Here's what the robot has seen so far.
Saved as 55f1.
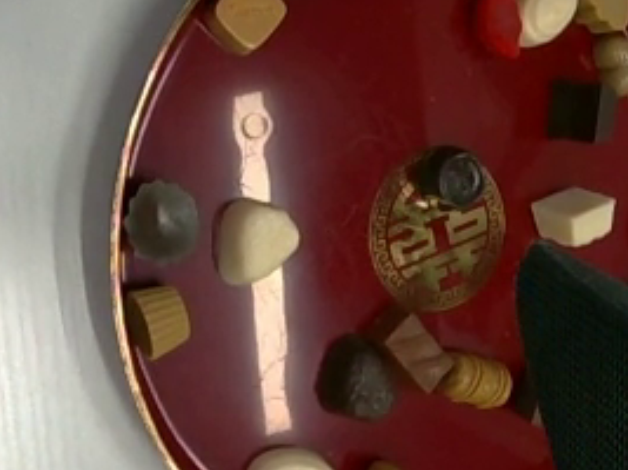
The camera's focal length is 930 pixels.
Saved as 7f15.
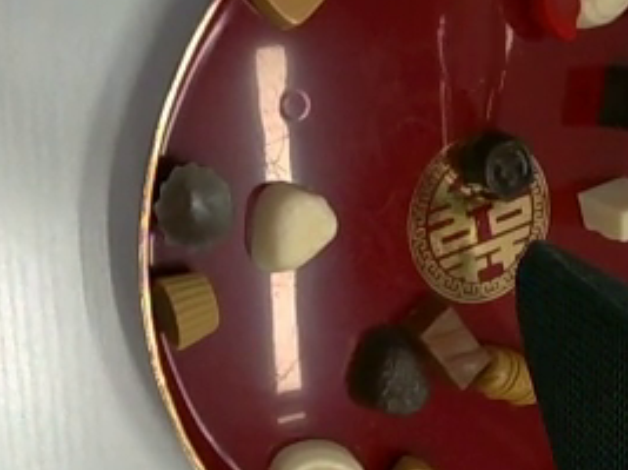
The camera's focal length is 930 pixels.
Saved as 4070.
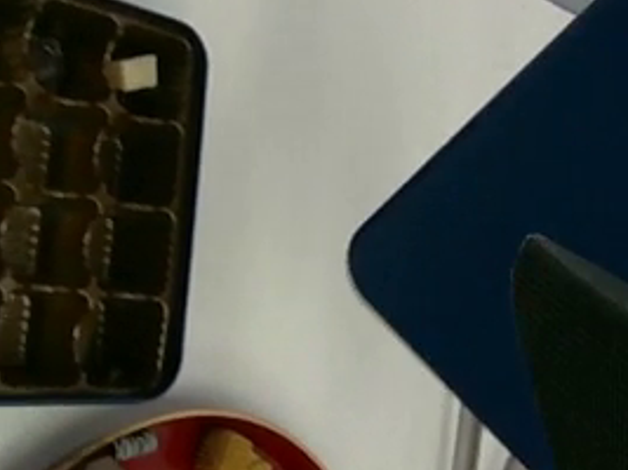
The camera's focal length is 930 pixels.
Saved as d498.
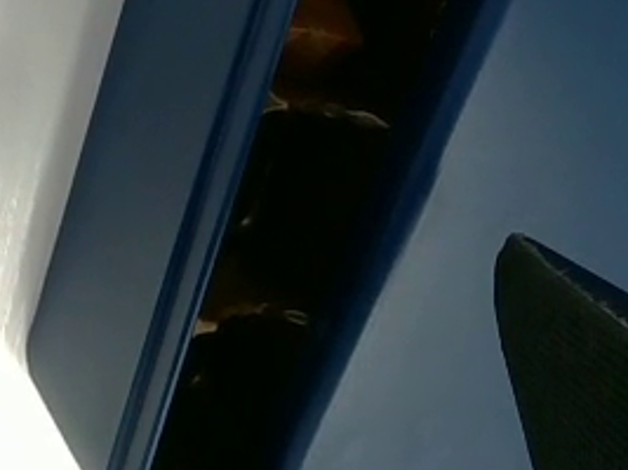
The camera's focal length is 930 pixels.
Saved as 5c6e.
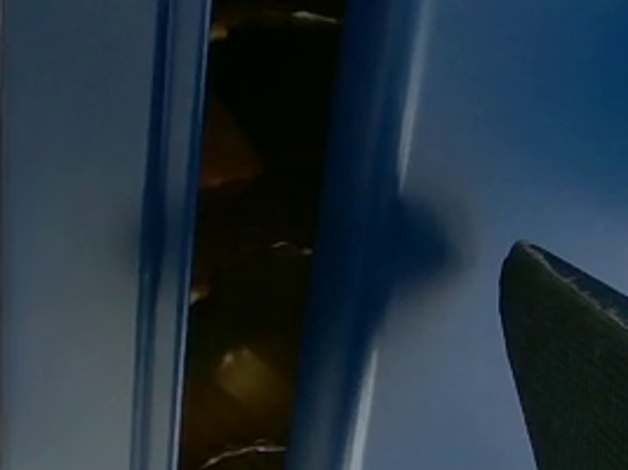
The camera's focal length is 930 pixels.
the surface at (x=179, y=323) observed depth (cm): 13.3
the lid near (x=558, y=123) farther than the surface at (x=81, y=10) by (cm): 3.1
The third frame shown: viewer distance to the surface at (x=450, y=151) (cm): 29.9
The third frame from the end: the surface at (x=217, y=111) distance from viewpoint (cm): 53.1
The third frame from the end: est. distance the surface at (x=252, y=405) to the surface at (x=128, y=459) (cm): 9.3
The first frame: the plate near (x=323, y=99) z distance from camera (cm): 36.9
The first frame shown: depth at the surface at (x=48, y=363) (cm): 33.4
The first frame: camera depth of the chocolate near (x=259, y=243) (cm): 34.6
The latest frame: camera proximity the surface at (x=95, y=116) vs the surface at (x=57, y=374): surface at (x=95, y=116)
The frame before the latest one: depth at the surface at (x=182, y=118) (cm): 15.9
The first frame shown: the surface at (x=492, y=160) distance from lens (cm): 41.2
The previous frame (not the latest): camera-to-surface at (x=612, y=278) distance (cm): 18.6
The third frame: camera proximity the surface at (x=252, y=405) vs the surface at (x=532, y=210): surface at (x=532, y=210)
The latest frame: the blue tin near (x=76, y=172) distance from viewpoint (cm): 14.6
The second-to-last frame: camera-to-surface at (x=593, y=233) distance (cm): 18.0
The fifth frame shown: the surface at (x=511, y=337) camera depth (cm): 14.5
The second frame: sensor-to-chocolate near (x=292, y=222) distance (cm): 32.7
